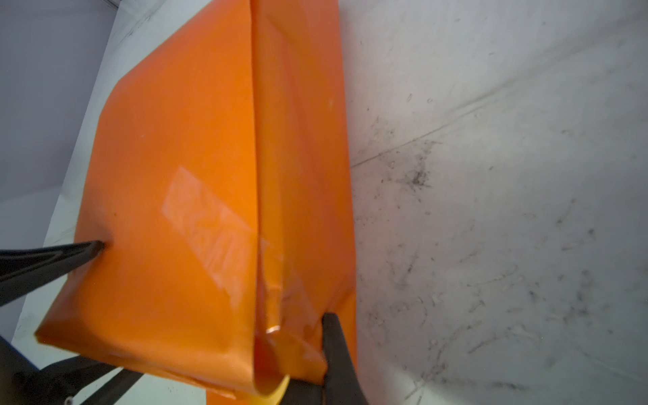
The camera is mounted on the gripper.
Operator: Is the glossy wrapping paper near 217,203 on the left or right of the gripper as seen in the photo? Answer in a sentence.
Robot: With respect to the fingers, the glossy wrapping paper near 217,203 is located on the left.
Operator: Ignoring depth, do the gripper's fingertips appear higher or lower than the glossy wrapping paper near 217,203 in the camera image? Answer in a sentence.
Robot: The gripper's fingertips are lower in the camera image.
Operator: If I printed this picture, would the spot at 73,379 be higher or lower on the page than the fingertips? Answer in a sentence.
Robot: In the picture, the spot at 73,379 appears lower than the fingertips.
